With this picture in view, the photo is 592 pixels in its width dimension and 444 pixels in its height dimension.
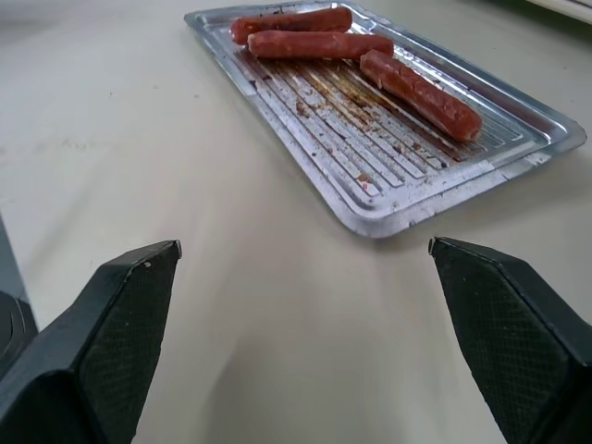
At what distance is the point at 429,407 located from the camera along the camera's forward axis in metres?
0.10

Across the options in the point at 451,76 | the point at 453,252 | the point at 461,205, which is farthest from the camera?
the point at 451,76

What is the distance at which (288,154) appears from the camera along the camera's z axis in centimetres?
17.4

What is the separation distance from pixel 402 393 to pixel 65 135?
188 mm

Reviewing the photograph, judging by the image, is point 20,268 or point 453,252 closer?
point 453,252

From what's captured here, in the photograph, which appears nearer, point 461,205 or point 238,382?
point 238,382

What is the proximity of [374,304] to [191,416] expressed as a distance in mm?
67

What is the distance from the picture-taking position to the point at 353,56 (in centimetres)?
22.8

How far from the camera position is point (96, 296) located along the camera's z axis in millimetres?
63

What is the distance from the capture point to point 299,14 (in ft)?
0.80

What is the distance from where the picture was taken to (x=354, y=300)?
0.413 feet

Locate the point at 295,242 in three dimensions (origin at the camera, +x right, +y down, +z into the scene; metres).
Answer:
(0.003, 0.009, 0.140)

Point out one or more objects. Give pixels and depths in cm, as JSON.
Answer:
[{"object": "tray", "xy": [388, 223], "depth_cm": 14.0}]

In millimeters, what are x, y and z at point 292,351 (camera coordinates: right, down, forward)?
(1, 41, 112)

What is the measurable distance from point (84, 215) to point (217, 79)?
117mm

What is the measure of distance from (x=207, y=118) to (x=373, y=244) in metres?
0.11

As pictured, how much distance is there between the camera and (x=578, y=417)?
5.5cm

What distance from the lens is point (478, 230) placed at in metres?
0.15
